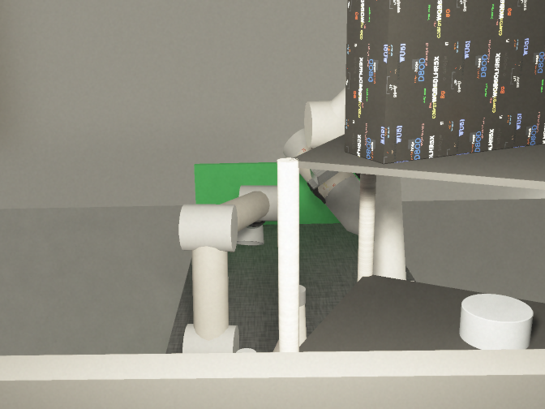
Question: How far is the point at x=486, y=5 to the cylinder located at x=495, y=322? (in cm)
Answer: 24.9 cm

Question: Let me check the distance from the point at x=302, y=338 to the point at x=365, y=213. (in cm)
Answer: 18.7 cm

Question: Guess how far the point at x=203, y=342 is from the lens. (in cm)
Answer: 97.1 cm

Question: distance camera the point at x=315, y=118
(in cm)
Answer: 105.2 cm

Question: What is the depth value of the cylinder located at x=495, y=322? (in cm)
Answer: 52.2 cm

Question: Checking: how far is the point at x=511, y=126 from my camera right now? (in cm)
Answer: 50.1 cm

